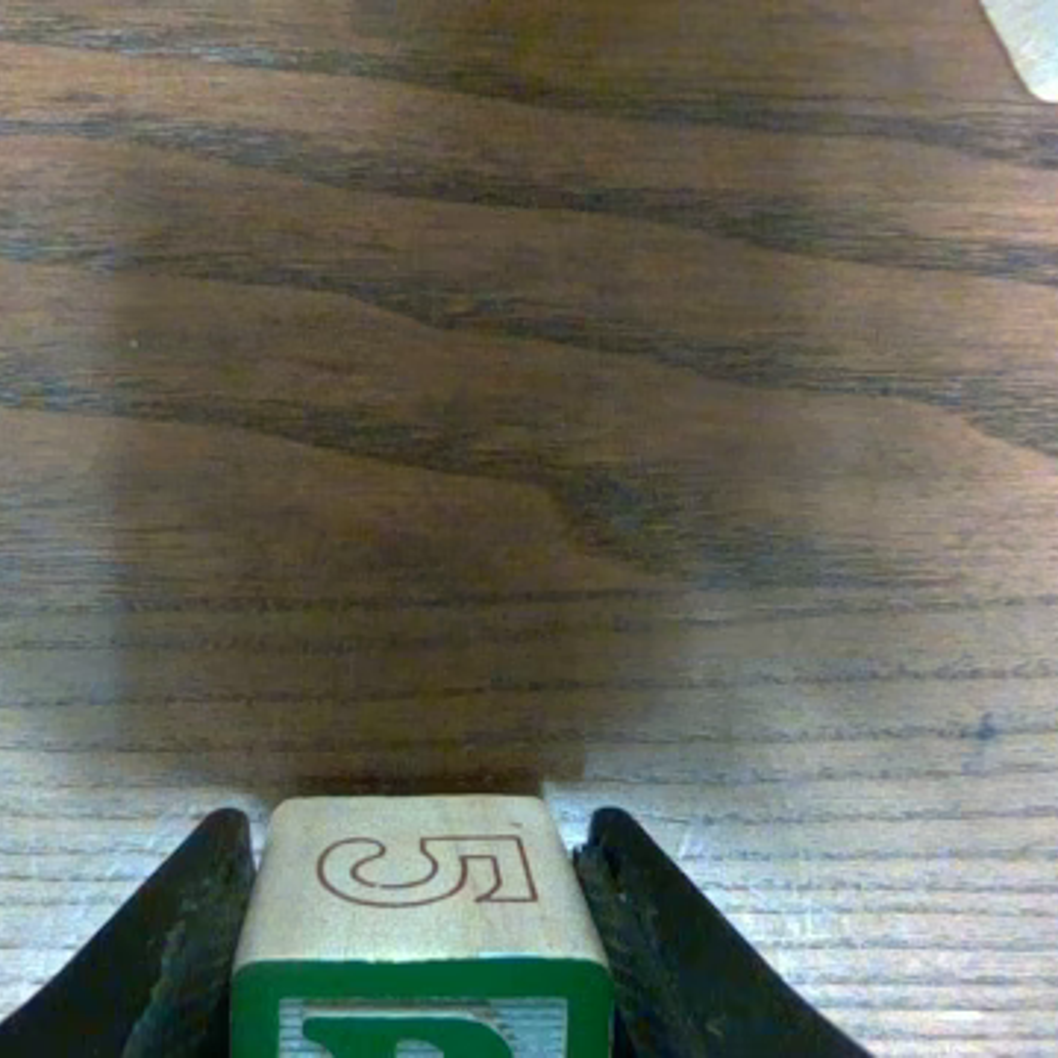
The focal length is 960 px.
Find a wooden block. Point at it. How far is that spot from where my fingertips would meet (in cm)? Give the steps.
Where the fingertips would meet: at (394, 868), depth ≈ 9.5 cm
Wooden block: at (418, 941), depth ≈ 7.4 cm
Forward = object depth − fingertip depth = 7.4 − 9.5 = -2.1 cm
Right of the fingertips ≈ 0.2 cm
Down from the fingertips ≈ -0.2 cm
Straight-line distance = √(forward² + right² + down²) = √((-2.1)² + 0.2² + (-0.2)²) = 2.1 cm
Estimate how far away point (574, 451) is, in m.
0.099
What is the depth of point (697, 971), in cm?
6.3
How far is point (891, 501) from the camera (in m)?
0.101
